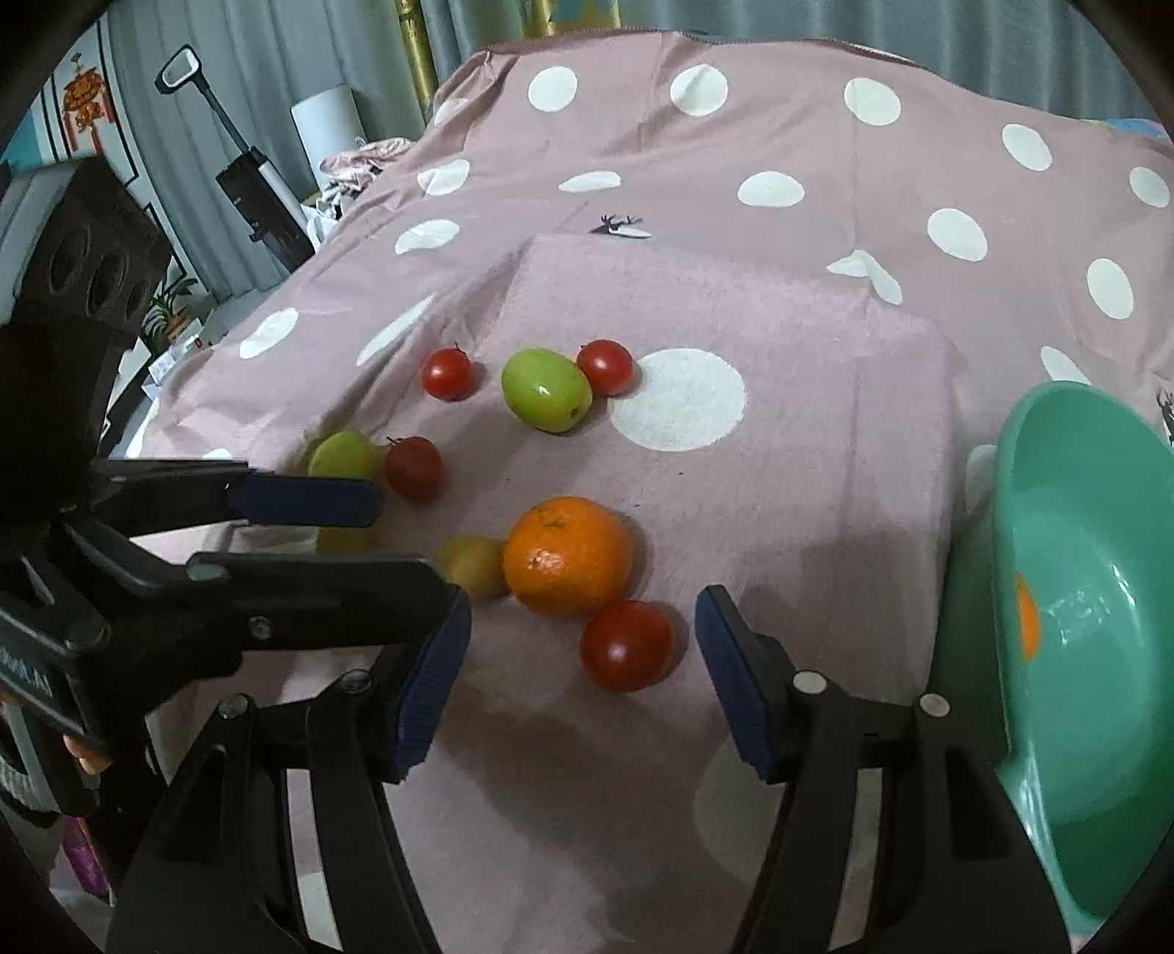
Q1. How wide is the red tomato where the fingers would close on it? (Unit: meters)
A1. 0.029 m

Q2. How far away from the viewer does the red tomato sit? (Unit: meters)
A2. 0.128 m

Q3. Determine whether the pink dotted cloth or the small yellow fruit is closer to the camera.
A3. the small yellow fruit

